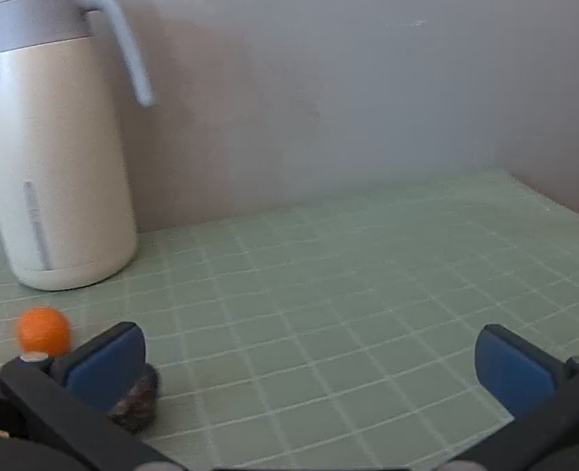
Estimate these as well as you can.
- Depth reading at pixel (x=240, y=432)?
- around 0.259 m
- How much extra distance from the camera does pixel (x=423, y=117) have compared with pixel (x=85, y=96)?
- around 0.210 m
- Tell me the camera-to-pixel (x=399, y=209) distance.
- around 0.524 m
